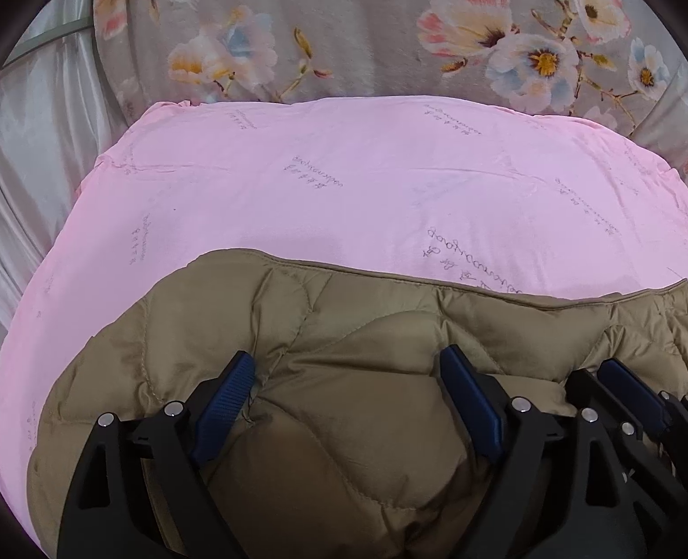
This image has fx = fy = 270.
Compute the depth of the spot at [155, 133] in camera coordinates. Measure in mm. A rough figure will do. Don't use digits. Three hundred fifty-two millimetres.
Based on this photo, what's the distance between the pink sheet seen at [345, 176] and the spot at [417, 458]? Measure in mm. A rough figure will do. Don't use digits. Two hundred seventy-five millimetres.
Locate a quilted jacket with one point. [381, 343]
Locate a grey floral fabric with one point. [345, 44]
